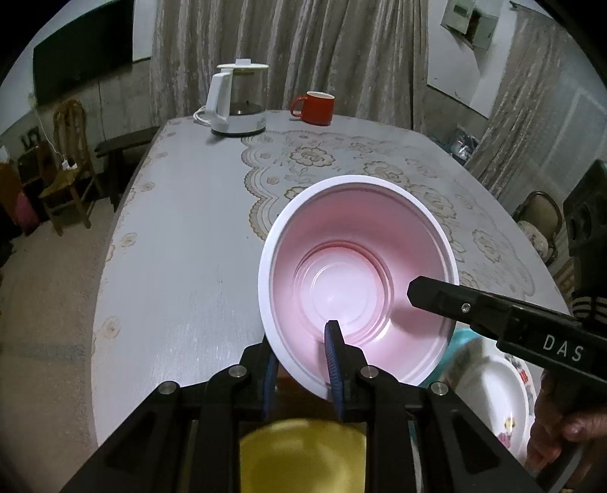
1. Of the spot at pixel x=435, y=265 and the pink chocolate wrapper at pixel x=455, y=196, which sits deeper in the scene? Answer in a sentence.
I don't see any pink chocolate wrapper in this image.
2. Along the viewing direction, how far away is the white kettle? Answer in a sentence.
I'd say 40.3 centimetres.
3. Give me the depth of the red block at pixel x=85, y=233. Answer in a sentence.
I can't spot any red block.
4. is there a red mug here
yes
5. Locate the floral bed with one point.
I can't tell, because I don't see any floral bed.
